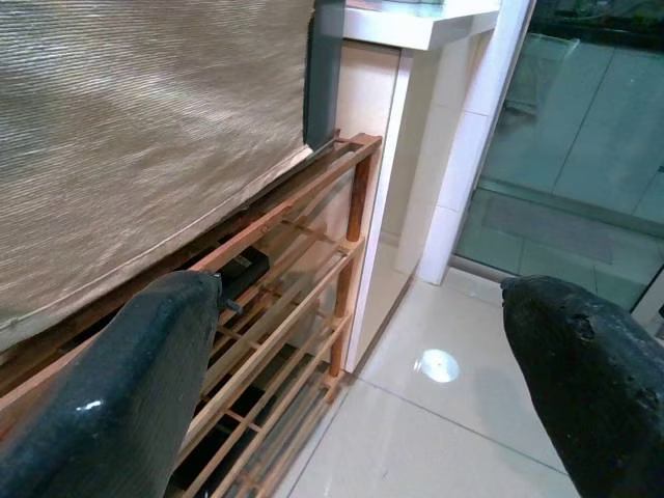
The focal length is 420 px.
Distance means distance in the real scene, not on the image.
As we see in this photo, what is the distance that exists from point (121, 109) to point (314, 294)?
41.0 centimetres

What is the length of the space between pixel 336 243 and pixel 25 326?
1.682 ft

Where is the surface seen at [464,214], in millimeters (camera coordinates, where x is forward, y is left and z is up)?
(1139, -354, 87)

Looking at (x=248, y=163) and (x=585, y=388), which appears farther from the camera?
(x=248, y=163)

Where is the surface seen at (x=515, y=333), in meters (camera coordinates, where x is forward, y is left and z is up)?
(0.093, -0.040, -0.020)

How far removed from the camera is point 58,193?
0.710 feet

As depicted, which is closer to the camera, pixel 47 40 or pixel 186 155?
pixel 47 40

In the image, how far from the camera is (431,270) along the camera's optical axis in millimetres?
1231

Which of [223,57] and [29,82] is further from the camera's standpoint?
[223,57]

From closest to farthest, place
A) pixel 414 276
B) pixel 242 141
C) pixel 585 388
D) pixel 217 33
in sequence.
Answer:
pixel 585 388 → pixel 217 33 → pixel 242 141 → pixel 414 276

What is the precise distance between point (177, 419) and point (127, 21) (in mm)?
223

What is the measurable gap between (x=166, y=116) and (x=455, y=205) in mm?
956

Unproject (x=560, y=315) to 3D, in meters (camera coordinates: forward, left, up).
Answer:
(0.076, -0.041, -0.013)

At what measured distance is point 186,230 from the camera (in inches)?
12.12

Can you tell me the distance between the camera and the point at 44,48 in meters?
0.190

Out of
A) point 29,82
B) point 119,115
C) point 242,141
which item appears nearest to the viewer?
point 29,82

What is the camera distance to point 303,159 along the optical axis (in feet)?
1.440

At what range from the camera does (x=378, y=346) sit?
106.8cm

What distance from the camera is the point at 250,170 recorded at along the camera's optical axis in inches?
14.16

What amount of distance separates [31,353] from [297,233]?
0.494 m

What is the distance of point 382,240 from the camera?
753mm

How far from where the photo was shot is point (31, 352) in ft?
0.801

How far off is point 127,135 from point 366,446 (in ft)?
2.667
